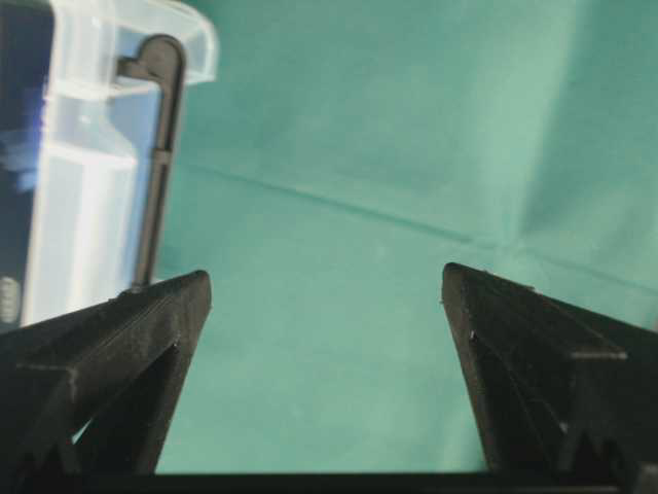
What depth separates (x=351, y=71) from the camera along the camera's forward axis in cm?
36.2

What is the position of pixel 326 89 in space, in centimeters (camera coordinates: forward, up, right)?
(36.6, 9.2, 0.1)

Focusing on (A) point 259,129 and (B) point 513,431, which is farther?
(A) point 259,129

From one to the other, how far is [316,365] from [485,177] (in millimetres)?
150

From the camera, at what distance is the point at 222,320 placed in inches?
15.98

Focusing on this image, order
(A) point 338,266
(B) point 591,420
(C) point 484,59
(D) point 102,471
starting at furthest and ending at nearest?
(A) point 338,266 → (C) point 484,59 → (D) point 102,471 → (B) point 591,420

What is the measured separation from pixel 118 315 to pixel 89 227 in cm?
11.8

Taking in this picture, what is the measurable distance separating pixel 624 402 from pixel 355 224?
1.003 ft

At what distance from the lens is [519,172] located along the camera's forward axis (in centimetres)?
36.7

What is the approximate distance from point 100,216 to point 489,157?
0.728 ft

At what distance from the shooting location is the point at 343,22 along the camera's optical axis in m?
0.356

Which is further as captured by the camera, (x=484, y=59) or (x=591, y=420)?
(x=484, y=59)

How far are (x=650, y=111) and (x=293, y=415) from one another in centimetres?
26.7

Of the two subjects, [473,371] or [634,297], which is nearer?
[473,371]

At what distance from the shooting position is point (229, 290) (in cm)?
40.1

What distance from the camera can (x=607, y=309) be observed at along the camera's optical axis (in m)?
0.380

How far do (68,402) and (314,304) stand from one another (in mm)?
304

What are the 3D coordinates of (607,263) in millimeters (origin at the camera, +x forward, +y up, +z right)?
(374, -4, 158)

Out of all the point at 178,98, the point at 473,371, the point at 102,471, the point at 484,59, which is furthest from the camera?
the point at 484,59

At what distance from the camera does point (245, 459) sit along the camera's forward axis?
1.406 feet

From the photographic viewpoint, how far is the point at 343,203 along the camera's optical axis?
14.98 inches

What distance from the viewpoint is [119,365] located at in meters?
0.113

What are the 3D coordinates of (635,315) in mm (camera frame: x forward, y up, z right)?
(379, -33, 177)
